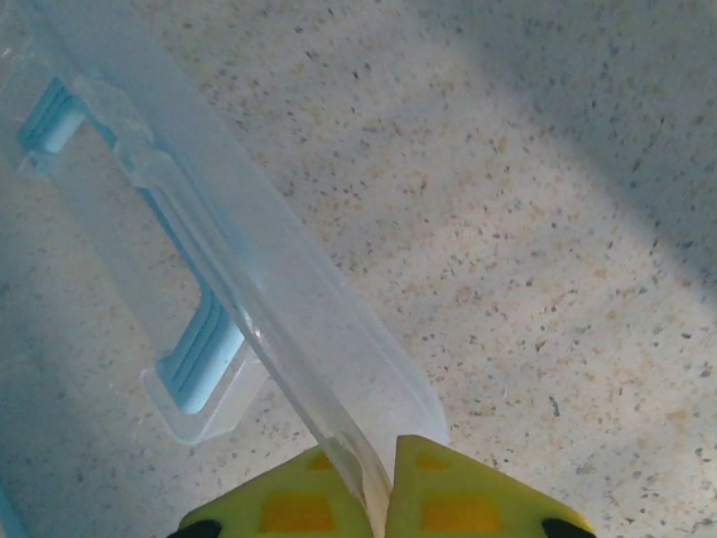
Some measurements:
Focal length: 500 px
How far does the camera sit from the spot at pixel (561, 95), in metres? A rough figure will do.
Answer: roughly 0.22 m
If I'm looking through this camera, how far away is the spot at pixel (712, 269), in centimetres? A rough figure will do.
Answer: roughly 19 cm
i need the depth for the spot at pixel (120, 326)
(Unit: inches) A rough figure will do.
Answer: roughly 9 in
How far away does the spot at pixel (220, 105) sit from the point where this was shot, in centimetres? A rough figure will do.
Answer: roughly 24 cm
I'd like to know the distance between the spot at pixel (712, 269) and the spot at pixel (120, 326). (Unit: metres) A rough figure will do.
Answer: roughly 0.25 m
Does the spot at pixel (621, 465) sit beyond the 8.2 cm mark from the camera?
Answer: yes
